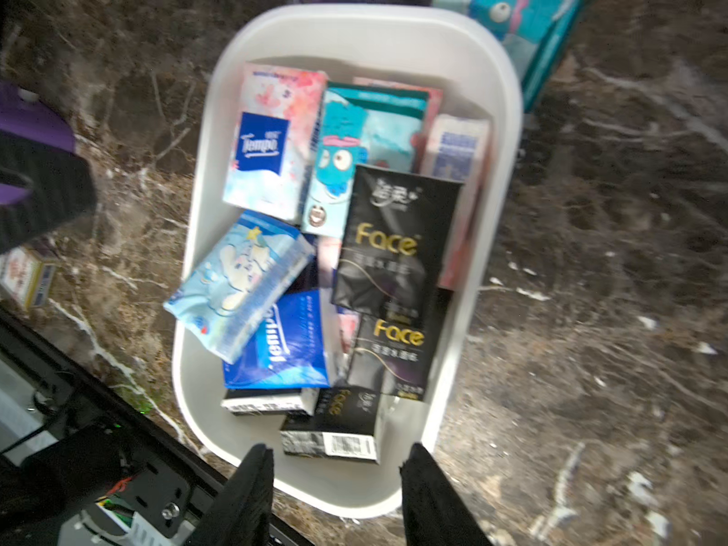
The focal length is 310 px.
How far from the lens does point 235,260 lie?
0.156m

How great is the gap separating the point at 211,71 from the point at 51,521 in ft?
1.152

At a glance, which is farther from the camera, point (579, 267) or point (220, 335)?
point (579, 267)

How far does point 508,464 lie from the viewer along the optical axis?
0.211 meters

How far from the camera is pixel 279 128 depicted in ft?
0.528

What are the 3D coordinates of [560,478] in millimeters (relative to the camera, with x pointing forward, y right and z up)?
(206, 123, -122)

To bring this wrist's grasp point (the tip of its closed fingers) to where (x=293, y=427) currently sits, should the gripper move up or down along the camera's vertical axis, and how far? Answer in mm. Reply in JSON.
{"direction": "down", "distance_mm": 38}

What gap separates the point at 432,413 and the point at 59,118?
15.92 inches

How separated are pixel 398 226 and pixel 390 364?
0.236ft

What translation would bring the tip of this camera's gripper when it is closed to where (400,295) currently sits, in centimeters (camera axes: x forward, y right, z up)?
(4.8, 2.5, 4.3)

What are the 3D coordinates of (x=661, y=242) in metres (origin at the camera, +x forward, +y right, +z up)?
(0.187, 0.162, 0.015)

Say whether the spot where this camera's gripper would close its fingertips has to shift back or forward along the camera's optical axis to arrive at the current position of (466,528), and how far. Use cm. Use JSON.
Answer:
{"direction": "back", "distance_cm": 3.2}

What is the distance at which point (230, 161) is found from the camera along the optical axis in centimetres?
17.3

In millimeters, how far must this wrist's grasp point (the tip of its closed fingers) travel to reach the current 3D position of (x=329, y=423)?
99

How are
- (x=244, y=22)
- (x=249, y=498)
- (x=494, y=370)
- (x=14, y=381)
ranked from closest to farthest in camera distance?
(x=249, y=498) < (x=494, y=370) < (x=244, y=22) < (x=14, y=381)

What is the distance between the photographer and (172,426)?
0.890 feet

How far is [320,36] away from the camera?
16.3 centimetres

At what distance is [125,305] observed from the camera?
274 mm

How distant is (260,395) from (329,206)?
120 millimetres

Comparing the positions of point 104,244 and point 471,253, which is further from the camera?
point 104,244

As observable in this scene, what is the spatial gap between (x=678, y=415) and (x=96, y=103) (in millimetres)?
489

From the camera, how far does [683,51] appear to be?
0.180 m

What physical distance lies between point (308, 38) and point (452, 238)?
0.126 m

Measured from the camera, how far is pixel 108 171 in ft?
0.879

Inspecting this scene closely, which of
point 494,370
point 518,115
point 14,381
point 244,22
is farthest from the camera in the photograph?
point 14,381

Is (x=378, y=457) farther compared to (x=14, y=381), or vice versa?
(x=14, y=381)

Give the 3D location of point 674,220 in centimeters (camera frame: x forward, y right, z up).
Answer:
(18.6, 16.7, 2.6)
